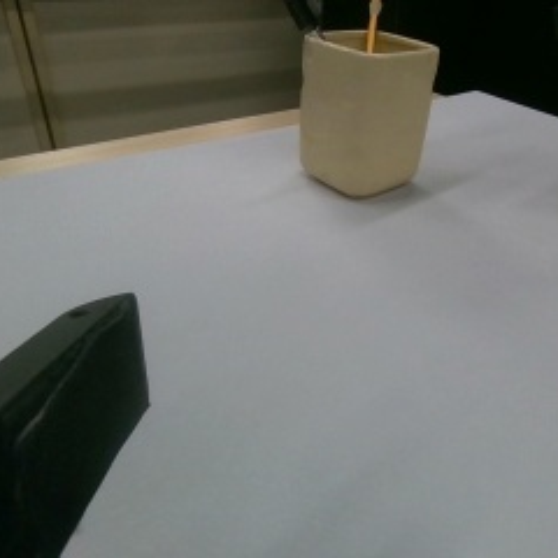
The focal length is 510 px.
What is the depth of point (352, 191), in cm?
39.6
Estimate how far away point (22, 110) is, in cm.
130.4
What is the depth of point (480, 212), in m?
0.40
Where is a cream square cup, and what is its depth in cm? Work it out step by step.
Location: (366, 91)
Edge pixels: (363, 197), (370, 55)
Span in the image = sqrt((370 - 363)^2 + (197 - 55)^2) = 142 px
Actual span ≈ 10.4 cm
Distance from the camera = focal length * actual span / span in the image = 510 * 10.4 / 142 = 37.4 cm
